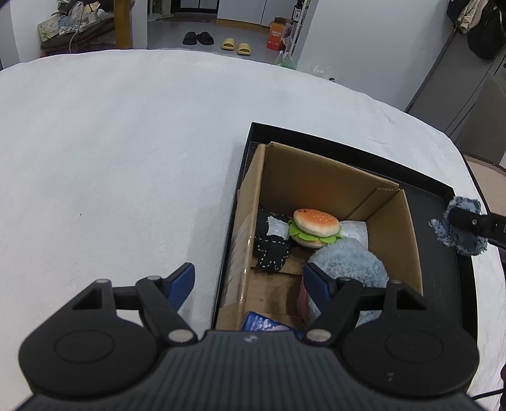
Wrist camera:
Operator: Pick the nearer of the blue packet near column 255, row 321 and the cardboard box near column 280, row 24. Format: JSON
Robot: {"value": "blue packet"}
